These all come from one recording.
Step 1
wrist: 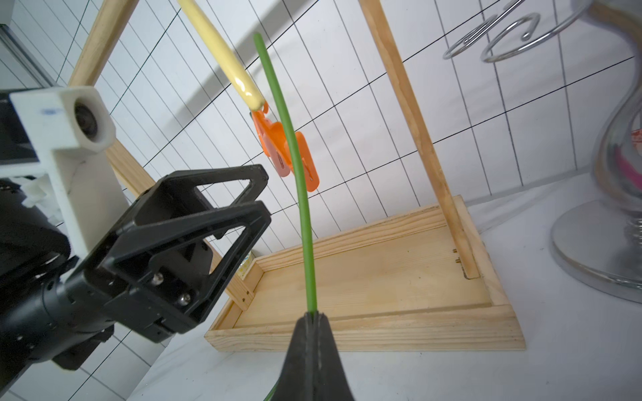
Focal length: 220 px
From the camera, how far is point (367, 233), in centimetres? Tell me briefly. Point (367, 233) sits about 51.3 centimetres away.
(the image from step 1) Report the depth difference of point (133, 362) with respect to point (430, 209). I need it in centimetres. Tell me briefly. 22.6 centimetres.
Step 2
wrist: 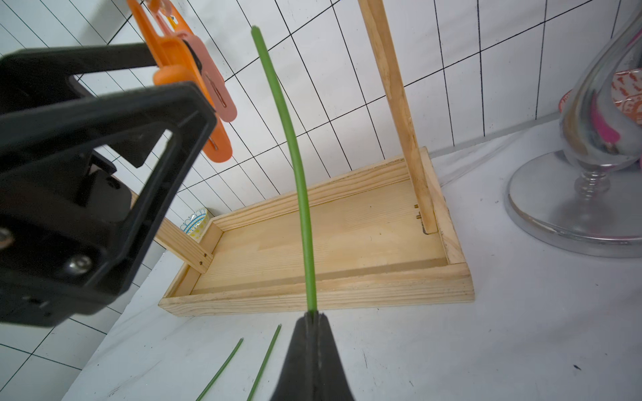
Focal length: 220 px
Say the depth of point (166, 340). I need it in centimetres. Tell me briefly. 47.4 centimetres.
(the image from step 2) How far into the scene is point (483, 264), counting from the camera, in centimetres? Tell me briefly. 27.8 centimetres, roughly.
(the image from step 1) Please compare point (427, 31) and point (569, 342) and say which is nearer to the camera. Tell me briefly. point (569, 342)
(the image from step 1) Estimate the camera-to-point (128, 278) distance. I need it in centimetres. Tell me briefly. 11.3 centimetres or so.
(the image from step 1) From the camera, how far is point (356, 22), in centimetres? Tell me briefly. 40.8 centimetres, roughly.
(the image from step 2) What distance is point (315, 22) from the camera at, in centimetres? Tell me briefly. 37.1 centimetres from the camera.
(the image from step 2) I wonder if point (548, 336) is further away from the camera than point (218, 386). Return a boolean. False
